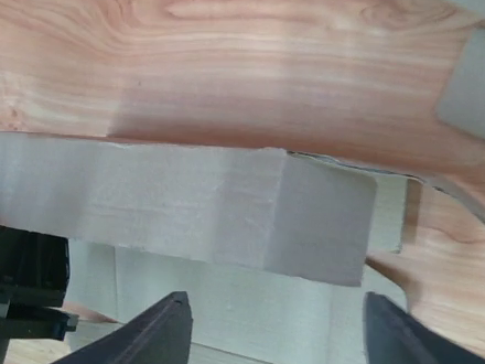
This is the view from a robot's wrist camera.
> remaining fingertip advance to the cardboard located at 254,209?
It's 0.05 metres.
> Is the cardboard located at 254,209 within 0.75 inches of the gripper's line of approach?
yes
